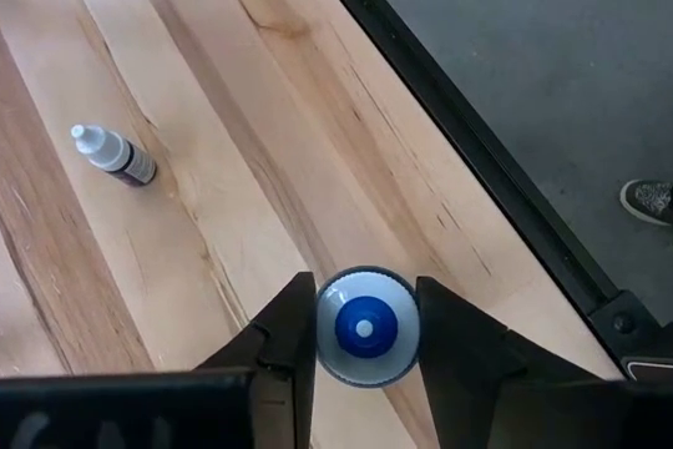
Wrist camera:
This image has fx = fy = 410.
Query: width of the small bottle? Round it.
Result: It's about 0.02 metres across.
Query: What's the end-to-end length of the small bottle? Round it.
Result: 0.04 metres, roughly.
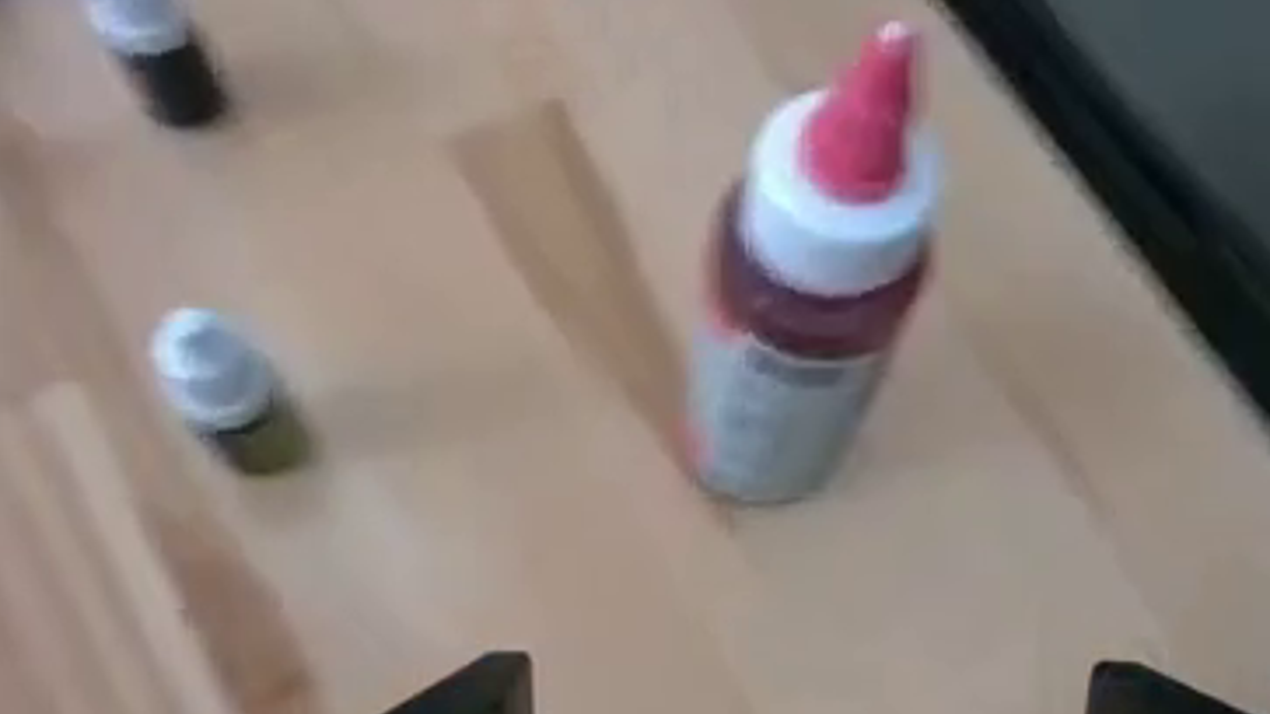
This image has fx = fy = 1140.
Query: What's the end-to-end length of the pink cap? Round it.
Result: 0.02 metres, roughly.
